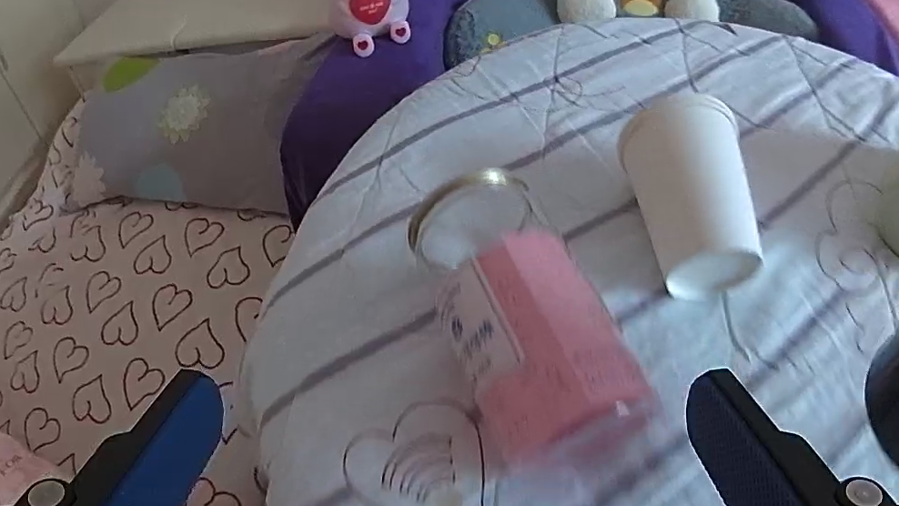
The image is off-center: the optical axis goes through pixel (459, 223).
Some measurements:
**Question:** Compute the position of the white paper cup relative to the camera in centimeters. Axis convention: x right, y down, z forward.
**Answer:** 11.9, -0.8, 25.4

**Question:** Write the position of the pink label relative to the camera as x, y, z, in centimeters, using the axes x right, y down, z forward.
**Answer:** 2.9, 4.2, 20.6

